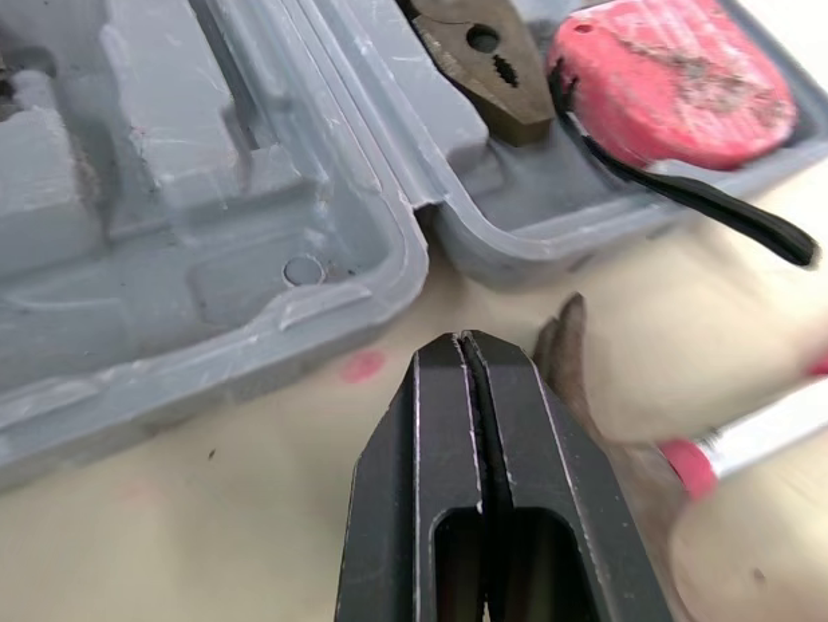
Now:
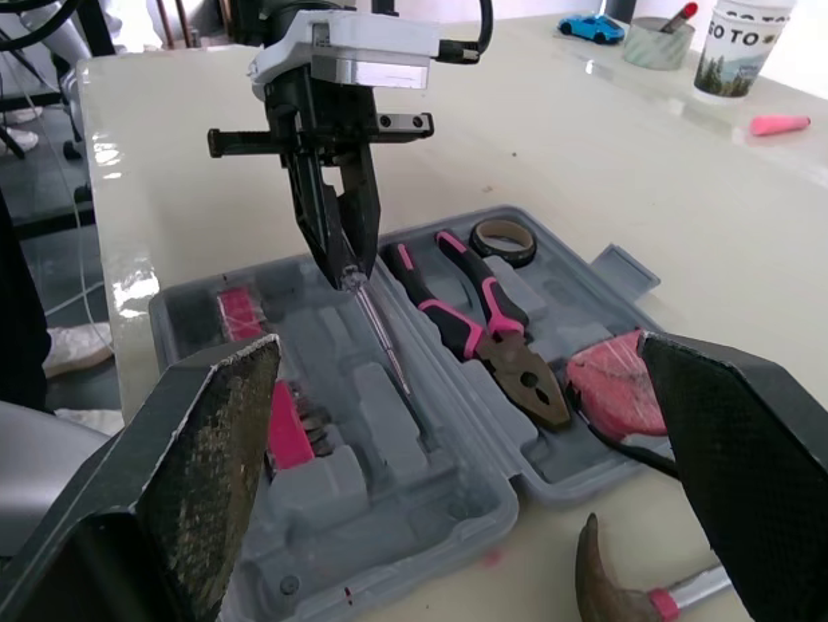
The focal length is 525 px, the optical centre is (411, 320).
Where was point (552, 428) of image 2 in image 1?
[515, 136]
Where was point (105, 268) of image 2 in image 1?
out of view
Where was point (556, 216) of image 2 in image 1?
out of view
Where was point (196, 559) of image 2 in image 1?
on the gripper
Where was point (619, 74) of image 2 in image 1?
out of view
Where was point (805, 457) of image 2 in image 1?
on the gripper
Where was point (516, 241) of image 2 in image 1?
out of view
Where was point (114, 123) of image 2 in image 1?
out of view
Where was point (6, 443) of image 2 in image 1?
out of view
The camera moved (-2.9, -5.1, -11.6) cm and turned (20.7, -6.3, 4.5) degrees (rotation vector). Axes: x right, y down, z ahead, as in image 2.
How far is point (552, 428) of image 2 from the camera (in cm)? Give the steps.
Same point in image 1: (515, 136)
Lens distortion: small
Corrected for the turn = (515, 136) rotated by (-20.7, 6.3, -4.5) degrees = (562, 321)
Disparity in y = 321 - 428 = -107 px
Pixels from centre = 321 - 320 = 1 px
Depth = (focal length * move down - pixels from centre * move ahead) / disparity = (525 * (-5.1) - 1 * (-11.6)) / (-107) = (-2677.5 - (-11.6)) / (-107) = -2665.9 / (-107) = 24.9 cm
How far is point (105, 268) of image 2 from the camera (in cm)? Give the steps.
Same point in image 1: out of view, so can't triangulate
Depth by eye ≈ 34.9 cm
